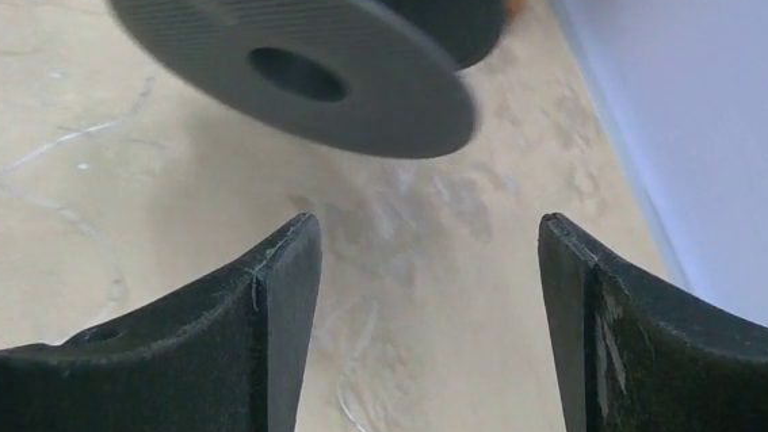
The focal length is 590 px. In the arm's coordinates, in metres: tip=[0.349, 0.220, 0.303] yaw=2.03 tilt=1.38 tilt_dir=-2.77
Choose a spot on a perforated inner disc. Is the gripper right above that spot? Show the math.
Perforated inner disc: pixel (300, 52)
Where the gripper would land: (261, 369)
Gap right in the picture ≈ -0.025 m, after correcting for the viewing angle (in raw pixels, the point is right of the landing spot)
Gap up in the picture ≈ 0.118 m
Picture right, in the arm's axes = (cos(yaw), sin(yaw)) = (cos(2.03), sin(2.03)) = (-0.443, 0.896)
Picture up, in the arm's axes = (-sin(yaw), cos(yaw)) = (-0.896, -0.443)
Move = gap right × picture right + gap up × picture up = -0.025 × (-0.443, 0.896) + 0.118 × (-0.896, -0.443) = (-0.095, -0.075) m
Goal = tip + move = (0.349, 0.220) + (-0.095, -0.075) = (0.254, 0.145) m
Distance to move = √((-0.095)² + (-0.075)²) = 0.121 m
Lined up (within 0.02 m)? 0.121 ≥ 0.02, so no
